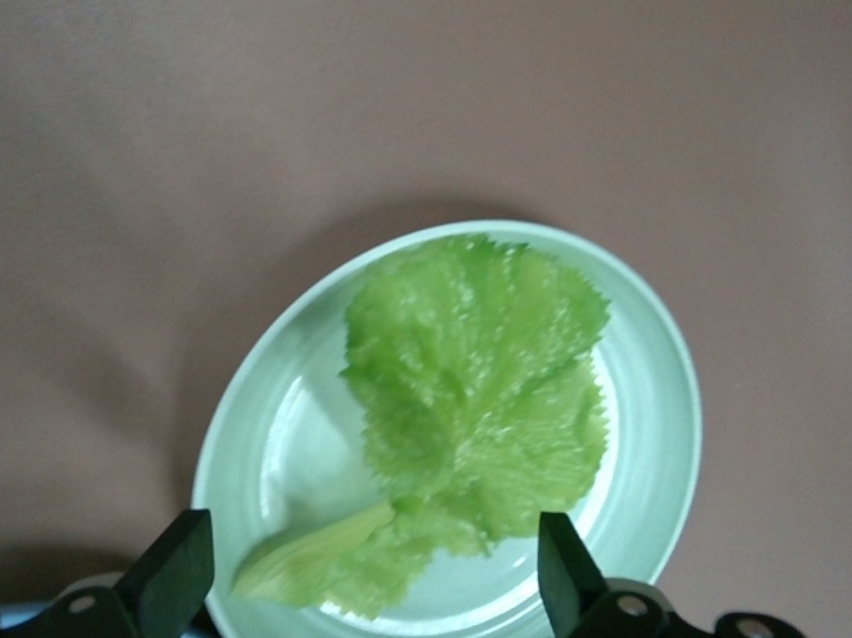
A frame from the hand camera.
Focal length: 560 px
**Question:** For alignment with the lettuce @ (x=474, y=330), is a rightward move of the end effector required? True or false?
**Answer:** True

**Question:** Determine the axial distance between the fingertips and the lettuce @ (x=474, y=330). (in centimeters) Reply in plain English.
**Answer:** Moving straight along its axis, the tool tip reaches the level of the lettuce @ (x=474, y=330) after 3.7 centimeters.

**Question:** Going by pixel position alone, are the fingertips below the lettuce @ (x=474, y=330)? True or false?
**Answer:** True.

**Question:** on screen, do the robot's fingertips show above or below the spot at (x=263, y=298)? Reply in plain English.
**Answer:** In the photo, the robot's fingertips are below the spot at (x=263, y=298).

